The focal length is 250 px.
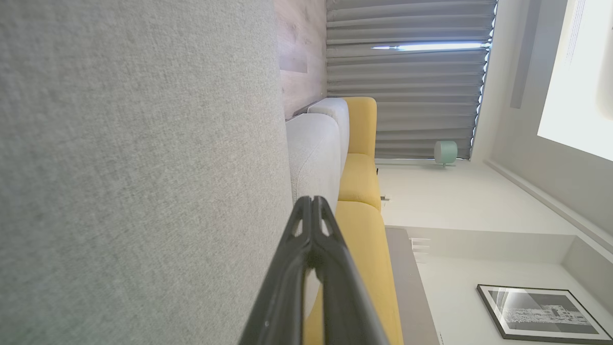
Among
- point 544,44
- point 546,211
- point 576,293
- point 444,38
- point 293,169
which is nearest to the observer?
point 293,169

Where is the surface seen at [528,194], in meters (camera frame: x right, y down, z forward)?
(2.258, 0.223, 2.431)

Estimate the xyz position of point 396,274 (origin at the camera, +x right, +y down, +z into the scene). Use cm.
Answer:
(55.7, 63.3, 150.8)

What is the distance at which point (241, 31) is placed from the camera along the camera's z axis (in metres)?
0.224

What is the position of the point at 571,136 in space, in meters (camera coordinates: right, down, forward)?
(2.444, -0.333, 2.182)

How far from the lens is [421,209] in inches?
88.78

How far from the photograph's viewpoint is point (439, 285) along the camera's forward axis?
1730 mm

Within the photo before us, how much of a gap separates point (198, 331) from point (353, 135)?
2.782m

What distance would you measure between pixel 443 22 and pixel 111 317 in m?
3.936

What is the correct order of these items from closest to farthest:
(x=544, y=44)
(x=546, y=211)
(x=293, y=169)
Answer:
(x=293, y=169) → (x=546, y=211) → (x=544, y=44)

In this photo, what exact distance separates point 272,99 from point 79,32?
0.734 feet

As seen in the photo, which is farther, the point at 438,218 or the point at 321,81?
the point at 321,81

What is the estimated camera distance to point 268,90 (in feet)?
0.962

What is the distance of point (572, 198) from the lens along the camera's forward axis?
2053 mm

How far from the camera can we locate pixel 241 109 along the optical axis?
220 millimetres

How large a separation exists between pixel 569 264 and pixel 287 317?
8.964ft

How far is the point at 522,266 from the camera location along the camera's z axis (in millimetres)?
1847

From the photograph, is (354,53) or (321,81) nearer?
(321,81)

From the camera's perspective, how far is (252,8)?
0.827 feet

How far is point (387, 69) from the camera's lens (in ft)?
11.031

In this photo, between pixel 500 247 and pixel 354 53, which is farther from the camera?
pixel 354 53

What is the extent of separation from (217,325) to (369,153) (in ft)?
9.189

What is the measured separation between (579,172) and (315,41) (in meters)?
2.672
